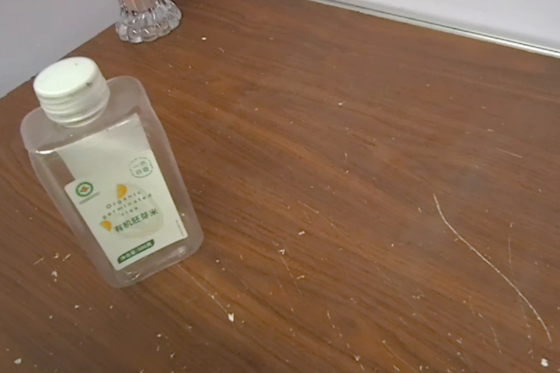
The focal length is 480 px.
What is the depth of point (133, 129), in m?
0.312
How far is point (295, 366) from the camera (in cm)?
33.5
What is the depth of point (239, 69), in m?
0.592
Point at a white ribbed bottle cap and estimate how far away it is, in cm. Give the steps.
Location: (69, 85)
Edges: (41, 106), (103, 77)
Size in pixels = sqrt((103 - 41)**2 + (106 - 77)**2) = 68 px
Actual size ~ 4.1 cm
Depth = focal length * actual size / size in pixels = 480 * 4.1 / 68 = 28.9 cm
